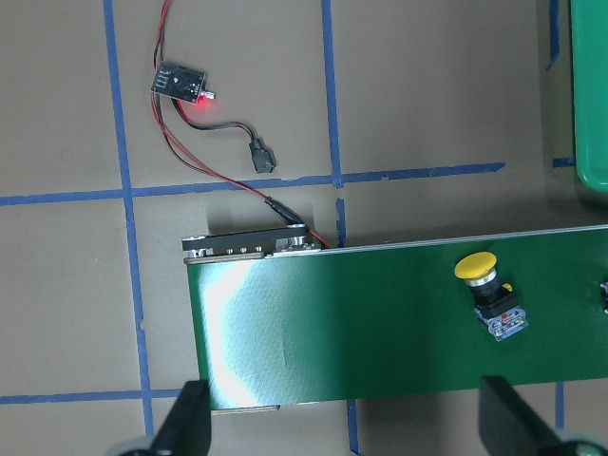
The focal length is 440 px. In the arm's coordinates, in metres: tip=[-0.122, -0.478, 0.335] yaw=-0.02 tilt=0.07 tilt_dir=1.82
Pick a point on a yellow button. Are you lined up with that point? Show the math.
Yellow button: pixel (478, 265)
Where the gripper would land: (327, 276)
Error right in the image ≈ 0.143 m
Error up in the image ≈ 0.010 m
Image right, in the arm's axes = (cos(yaw), sin(yaw)) = (cos(-0.02), sin(-0.02)) = (1.000, -0.020)
Image up, in the arm's axes = (-sin(yaw), cos(yaw)) = (0.020, 1.000)
Move = error right · image right + error up · image up = 0.143 · (1.000, -0.020) + 0.010 · (0.020, 1.000) = (0.143, 0.007) m
New position = tip + move = (-0.122, -0.478) + (0.143, 0.007) = (0.021, -0.471) m
Distance to move = √(0.143² + 0.007²) = 0.143 m
Lined up (within 0.02 m)? 0.143 ≥ 0.02, so no
